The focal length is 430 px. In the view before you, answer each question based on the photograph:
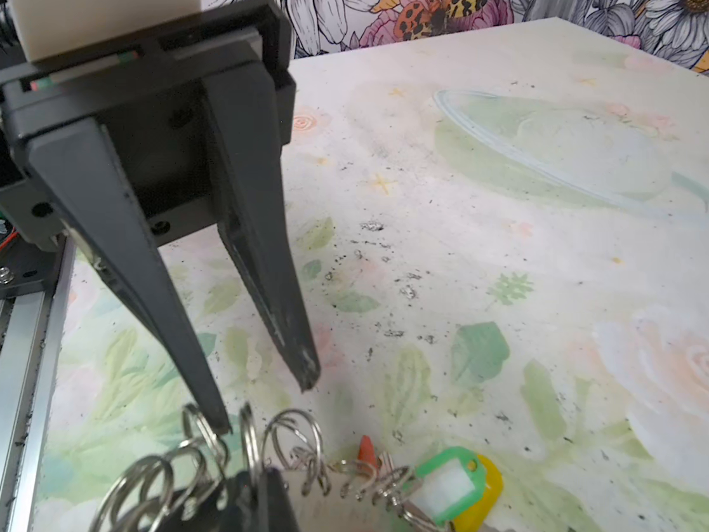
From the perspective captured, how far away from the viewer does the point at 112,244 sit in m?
0.094

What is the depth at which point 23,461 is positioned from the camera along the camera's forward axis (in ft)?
0.678

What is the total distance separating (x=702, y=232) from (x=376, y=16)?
49.6 cm

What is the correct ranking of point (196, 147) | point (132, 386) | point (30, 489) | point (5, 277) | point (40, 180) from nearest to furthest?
point (40, 180) → point (196, 147) → point (30, 489) → point (132, 386) → point (5, 277)

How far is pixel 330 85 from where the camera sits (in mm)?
548

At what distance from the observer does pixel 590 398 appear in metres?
0.275

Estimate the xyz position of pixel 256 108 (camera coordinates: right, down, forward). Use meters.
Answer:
(-0.028, -0.041, 0.115)

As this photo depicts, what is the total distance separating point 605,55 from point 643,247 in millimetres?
377

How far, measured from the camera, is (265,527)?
0.071m

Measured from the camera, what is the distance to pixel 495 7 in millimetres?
754

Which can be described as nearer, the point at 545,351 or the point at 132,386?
the point at 132,386

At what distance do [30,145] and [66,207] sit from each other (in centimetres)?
1.8

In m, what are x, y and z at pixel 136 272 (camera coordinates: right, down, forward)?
(-0.053, 0.002, 0.095)

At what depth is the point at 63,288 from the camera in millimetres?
289

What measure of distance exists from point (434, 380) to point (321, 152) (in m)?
0.251

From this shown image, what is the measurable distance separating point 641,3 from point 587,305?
0.566 m

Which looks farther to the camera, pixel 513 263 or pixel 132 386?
pixel 513 263

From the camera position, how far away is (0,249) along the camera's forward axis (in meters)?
0.286

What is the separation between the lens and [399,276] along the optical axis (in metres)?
0.326

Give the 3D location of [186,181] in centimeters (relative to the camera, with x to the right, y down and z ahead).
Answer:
(-5.9, -2.7, 14.0)

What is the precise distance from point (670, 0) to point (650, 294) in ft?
1.678

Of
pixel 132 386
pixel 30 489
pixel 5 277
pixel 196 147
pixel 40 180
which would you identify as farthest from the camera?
pixel 5 277

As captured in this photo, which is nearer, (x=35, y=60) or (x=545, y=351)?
(x=35, y=60)
